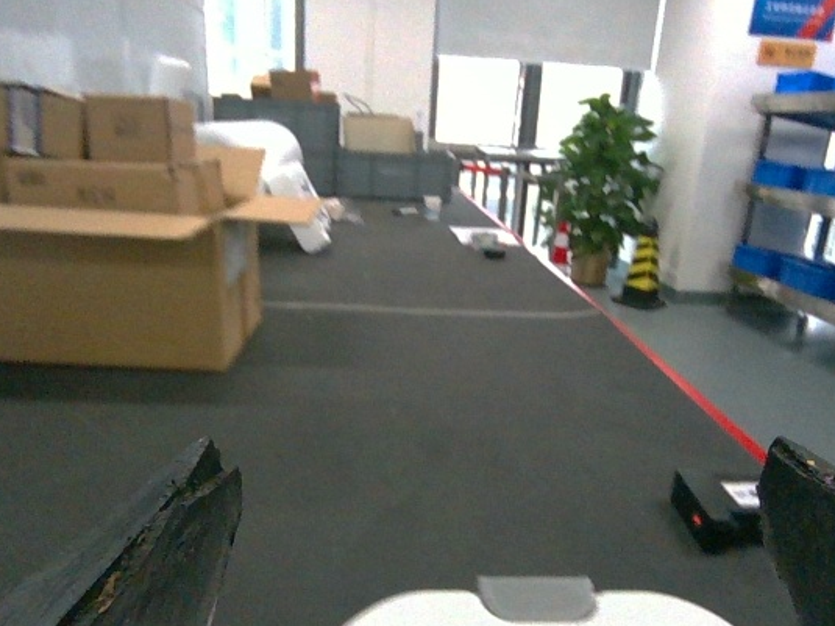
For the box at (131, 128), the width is 97 mm.
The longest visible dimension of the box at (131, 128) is 160 mm.
